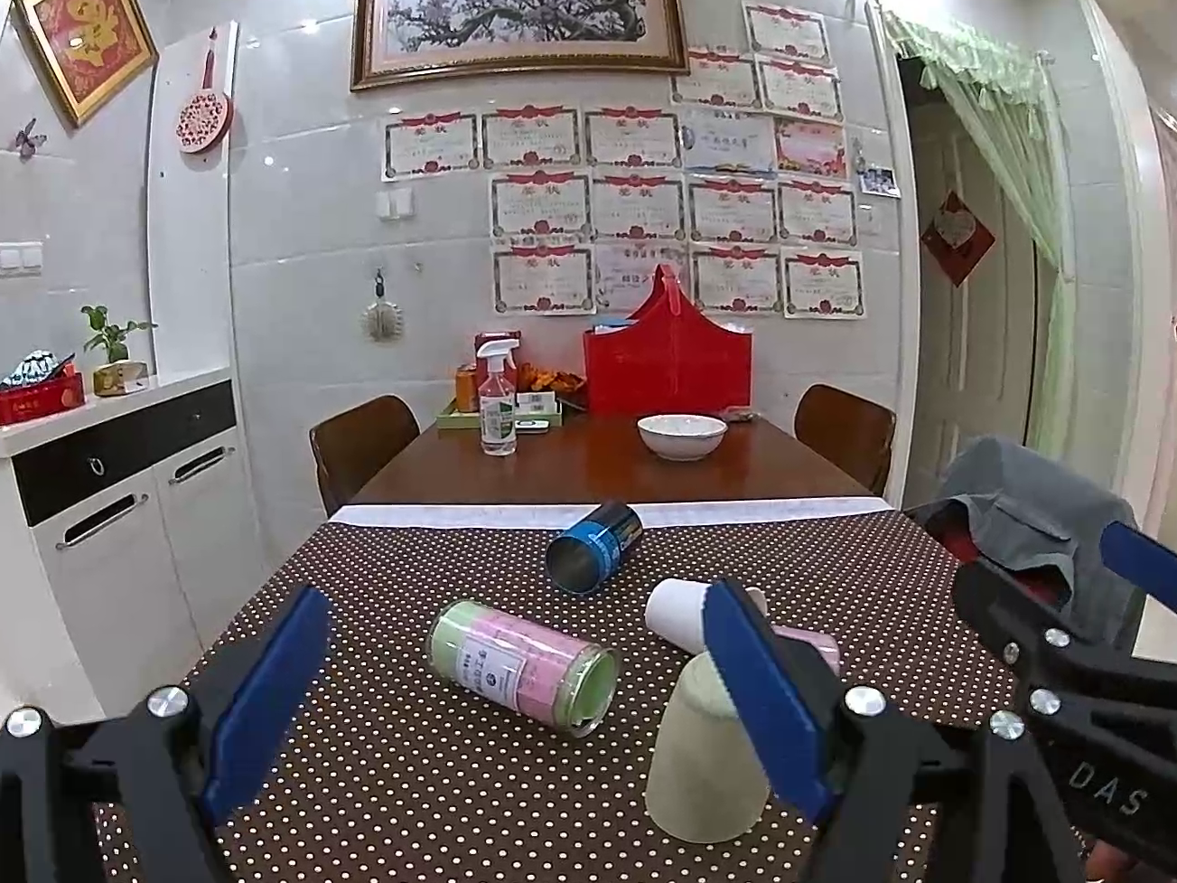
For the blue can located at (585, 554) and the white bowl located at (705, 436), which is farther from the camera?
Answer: It would be the white bowl.
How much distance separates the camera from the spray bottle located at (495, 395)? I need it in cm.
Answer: Approximately 106.0 cm.
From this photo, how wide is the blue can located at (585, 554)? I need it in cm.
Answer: Approximately 6.3 cm.
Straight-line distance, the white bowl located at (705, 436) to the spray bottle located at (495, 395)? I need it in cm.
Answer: 40.0 cm or so.
